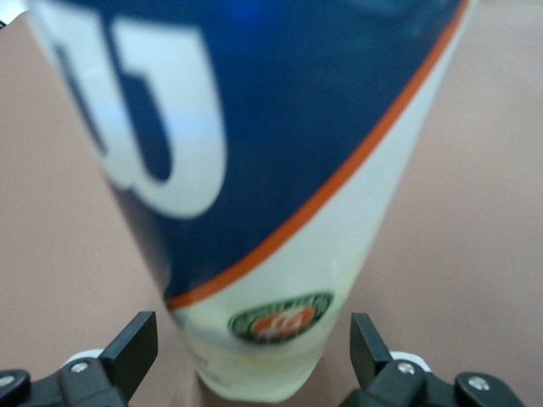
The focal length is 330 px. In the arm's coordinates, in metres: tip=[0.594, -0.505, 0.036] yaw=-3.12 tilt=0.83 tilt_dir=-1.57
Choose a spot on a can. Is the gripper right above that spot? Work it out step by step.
Can: at (280, 195)
Where the gripper would land: (253, 331)
Offset right in the picture ≈ 0.011 m
Offset up in the picture ≈ -0.010 m (measured in the arm's xy plane; from this camera angle, the point appears above the landing spot)
Picture right, in the arm's axes = (cos(yaw), sin(yaw)) = (cos(-3.12), sin(-3.12)) = (-1.000, -0.022)
Picture up, in the arm's axes = (-sin(yaw), cos(yaw)) = (0.022, -1.000)
Move = offset right × picture right + offset up × picture up = 0.011 × (-1.000, -0.022) + (-0.010) × (0.022, -1.000) = (-0.011, 0.010) m
New position = tip + move = (0.594, -0.505) + (-0.011, 0.010) = (0.583, -0.495) m
Length of the move = √((-0.011)² + 0.010²) = 0.015 m
Lined up (within 0.02 m)? 0.015 < 0.02, so yes
